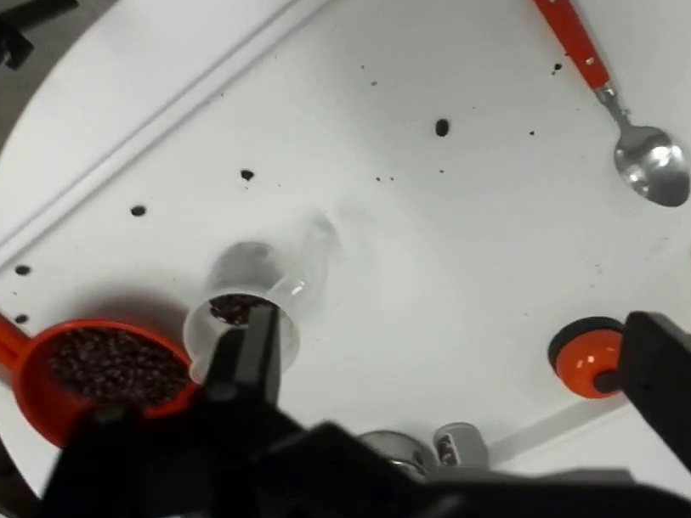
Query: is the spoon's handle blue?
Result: No, it's red.
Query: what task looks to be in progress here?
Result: The gripper seems to be moving dark beans between containers on a white table.
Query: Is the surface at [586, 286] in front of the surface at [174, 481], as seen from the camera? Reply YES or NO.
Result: NO
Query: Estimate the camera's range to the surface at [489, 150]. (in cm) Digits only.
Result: 46.7
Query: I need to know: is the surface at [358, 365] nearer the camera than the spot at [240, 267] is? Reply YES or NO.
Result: NO
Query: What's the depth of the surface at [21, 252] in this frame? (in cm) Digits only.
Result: 49.6
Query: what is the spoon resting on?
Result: The white tabletop.
